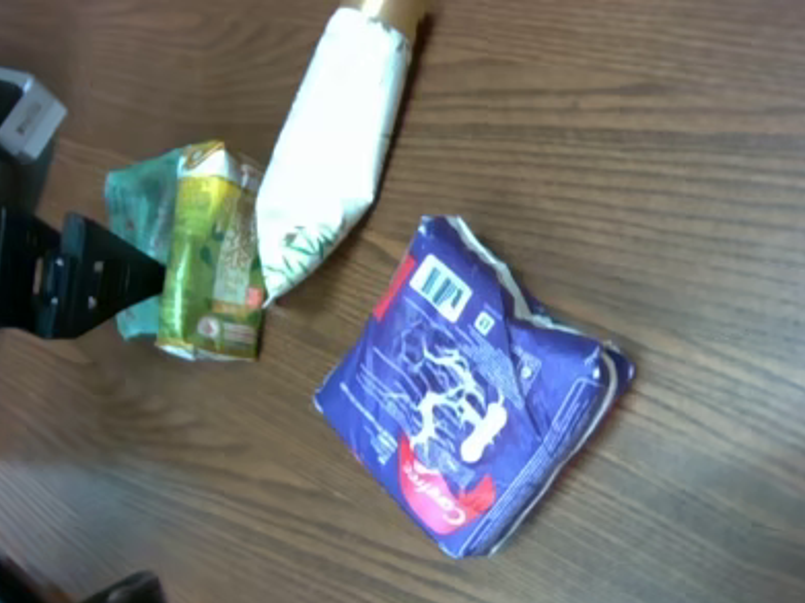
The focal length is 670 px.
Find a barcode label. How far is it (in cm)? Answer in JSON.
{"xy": [435, 280], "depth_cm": 32.8}
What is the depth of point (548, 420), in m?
0.301
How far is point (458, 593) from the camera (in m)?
0.377
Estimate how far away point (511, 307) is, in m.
0.325
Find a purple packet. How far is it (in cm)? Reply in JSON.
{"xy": [468, 398], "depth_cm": 31.4}
